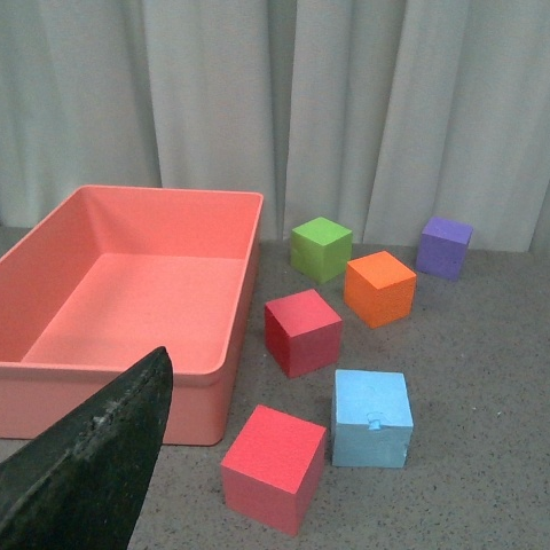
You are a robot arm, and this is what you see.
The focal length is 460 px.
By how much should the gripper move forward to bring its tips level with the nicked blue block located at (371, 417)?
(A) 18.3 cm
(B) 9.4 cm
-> A
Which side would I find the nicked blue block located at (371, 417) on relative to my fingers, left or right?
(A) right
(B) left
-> A
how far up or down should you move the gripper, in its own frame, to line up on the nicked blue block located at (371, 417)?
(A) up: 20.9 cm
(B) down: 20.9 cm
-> B
